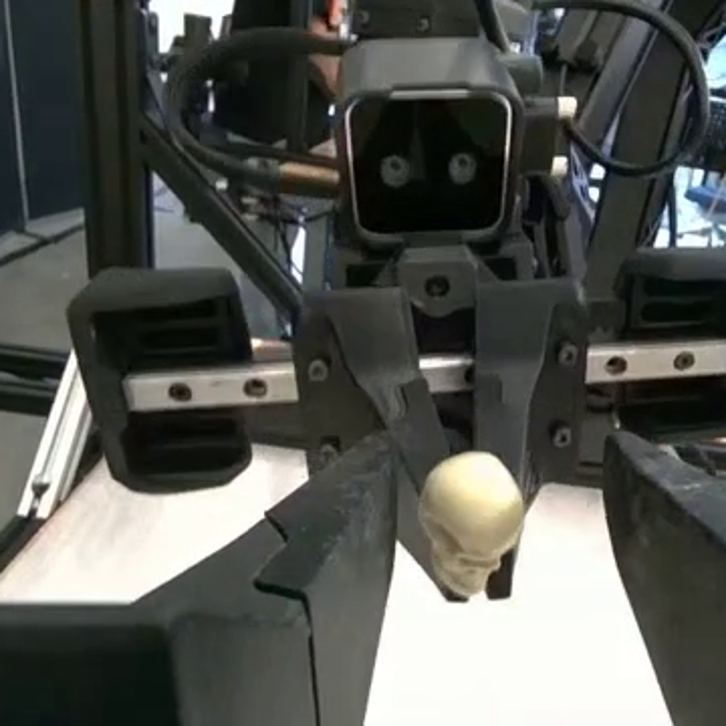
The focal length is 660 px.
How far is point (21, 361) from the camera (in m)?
0.526
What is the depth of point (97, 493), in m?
0.436
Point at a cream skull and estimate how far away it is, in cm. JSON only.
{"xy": [468, 519], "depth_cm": 10.3}
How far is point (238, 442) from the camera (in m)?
0.194
